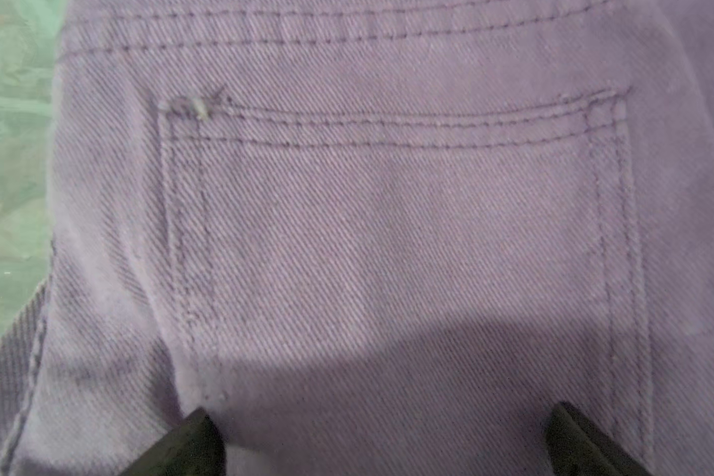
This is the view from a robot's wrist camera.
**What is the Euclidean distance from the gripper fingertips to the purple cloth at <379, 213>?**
58 mm

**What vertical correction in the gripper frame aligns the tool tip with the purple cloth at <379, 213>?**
54 mm up

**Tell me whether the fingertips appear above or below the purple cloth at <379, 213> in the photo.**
below

